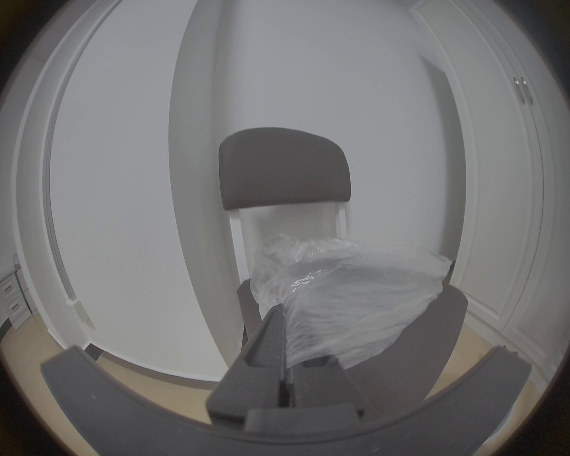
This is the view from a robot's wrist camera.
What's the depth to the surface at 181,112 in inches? 9.3 inches.
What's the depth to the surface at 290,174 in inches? 14.5 inches.
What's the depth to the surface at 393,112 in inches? 20.1 inches.
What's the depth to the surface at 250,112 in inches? 18.0 inches.
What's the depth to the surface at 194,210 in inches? 12.8 inches.
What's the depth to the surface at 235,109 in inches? 17.6 inches.
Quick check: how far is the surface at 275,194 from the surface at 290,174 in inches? 2.6 inches.
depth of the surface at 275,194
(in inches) 14.2 inches.
